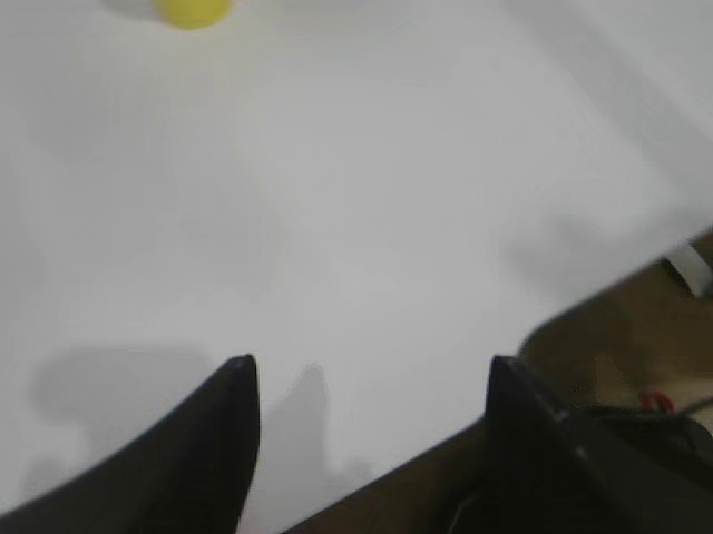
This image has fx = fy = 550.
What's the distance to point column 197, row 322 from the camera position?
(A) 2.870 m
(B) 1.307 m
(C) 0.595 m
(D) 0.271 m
(D)
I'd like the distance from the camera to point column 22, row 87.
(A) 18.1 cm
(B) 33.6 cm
(B)
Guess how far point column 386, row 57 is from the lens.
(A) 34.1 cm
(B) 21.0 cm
(A)
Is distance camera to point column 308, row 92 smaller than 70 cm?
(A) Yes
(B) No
(A)
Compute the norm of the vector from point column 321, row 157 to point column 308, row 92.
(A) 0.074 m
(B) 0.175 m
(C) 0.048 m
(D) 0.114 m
(C)
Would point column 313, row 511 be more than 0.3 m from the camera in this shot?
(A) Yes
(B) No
(B)
